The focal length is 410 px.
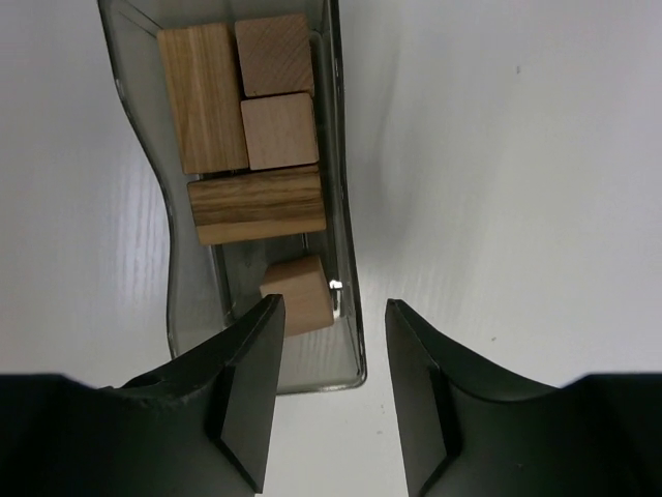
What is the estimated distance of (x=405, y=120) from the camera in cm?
20.6

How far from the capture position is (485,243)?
22.4 cm

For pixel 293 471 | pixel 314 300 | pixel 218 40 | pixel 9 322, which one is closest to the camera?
pixel 218 40

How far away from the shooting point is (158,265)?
0.219 meters

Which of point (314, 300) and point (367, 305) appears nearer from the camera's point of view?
point (314, 300)

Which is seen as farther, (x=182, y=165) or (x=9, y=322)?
(x=9, y=322)

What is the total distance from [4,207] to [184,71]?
128 millimetres

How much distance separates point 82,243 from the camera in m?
0.214

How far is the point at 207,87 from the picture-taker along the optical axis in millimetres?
166

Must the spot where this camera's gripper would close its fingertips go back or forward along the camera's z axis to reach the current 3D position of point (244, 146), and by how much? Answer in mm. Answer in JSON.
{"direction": "forward", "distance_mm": 23}

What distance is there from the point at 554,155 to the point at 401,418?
0.549ft

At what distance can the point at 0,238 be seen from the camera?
8.32 inches

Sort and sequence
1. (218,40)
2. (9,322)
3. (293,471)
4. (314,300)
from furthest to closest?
(293,471), (9,322), (314,300), (218,40)

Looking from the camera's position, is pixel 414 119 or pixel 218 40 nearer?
pixel 218 40

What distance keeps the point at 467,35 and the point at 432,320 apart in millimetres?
150

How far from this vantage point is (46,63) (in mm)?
192

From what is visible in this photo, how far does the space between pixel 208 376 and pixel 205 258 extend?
0.143 metres

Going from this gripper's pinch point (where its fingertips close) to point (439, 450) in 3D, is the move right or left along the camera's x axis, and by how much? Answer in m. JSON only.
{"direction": "right", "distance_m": 0.022}

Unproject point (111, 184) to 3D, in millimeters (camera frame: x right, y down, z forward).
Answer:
(-117, -35, 208)

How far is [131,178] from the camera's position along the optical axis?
20.7 cm

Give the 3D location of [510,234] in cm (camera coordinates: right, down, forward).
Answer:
(9.5, -1.1, 22.3)

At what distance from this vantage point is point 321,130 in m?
0.203

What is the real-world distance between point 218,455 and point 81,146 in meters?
0.189

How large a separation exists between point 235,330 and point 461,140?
157 millimetres

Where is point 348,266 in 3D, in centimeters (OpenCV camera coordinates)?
(0.5, 0.7, 22.3)

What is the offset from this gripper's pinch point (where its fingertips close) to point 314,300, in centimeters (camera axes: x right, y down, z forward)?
(-0.9, 0.1, 4.9)

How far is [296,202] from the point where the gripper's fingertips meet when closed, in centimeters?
5.7
